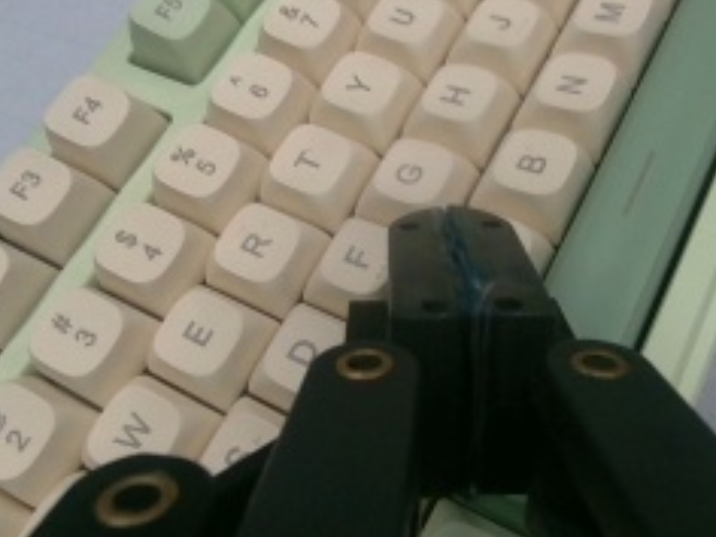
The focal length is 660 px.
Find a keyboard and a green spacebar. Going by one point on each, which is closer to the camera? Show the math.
Keyboard: pixel (332, 89), depth ≈ 12.7 cm
Green spacebar: pixel (608, 271), depth ≈ 10.5 cm
Comparison: 10.5 < 12.7
Answer: green spacebar
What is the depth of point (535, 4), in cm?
13.2
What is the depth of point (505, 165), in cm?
11.6
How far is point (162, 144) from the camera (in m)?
0.13
